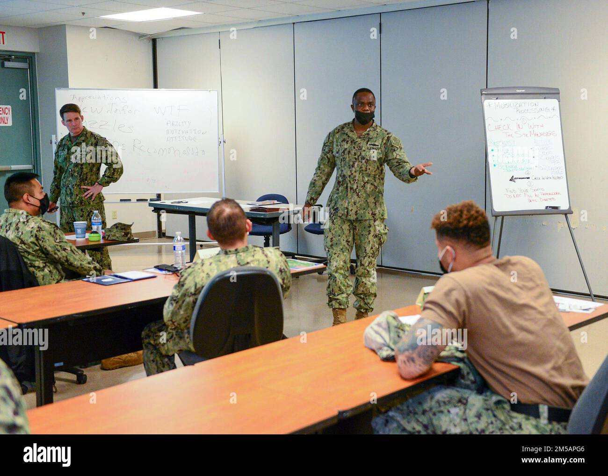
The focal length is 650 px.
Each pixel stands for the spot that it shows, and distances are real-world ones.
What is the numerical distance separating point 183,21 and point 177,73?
1227mm

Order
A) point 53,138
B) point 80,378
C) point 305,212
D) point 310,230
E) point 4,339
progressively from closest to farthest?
point 4,339 → point 80,378 → point 305,212 → point 310,230 → point 53,138

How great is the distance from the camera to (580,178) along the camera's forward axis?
561 centimetres

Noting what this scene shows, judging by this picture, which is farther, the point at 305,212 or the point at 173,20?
the point at 173,20

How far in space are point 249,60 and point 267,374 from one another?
21.5ft

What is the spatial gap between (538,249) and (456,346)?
398cm

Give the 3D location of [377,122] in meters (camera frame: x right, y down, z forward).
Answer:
(0.78, -1.23, 6.94)

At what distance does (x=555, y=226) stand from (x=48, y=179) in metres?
6.17

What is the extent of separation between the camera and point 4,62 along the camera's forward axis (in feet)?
26.3

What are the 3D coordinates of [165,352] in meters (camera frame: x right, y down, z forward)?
(-0.63, 0.52, 2.99)

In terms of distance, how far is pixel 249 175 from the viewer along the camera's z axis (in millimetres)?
8305

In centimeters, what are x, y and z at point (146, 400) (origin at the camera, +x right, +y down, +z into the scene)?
(-44, 46, 184)

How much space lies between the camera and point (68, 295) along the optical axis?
10.3ft

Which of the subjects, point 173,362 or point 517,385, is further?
point 173,362

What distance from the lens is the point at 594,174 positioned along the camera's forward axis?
218 inches

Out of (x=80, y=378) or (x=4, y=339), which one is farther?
(x=80, y=378)

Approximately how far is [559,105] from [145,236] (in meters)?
5.97

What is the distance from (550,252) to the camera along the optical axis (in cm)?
580

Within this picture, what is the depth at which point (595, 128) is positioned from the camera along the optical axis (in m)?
5.47

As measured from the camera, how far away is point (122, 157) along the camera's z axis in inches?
309

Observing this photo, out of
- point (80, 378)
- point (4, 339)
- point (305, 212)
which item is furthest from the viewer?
point (305, 212)

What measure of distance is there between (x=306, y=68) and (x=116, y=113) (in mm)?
2319

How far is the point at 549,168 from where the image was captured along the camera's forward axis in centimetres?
532
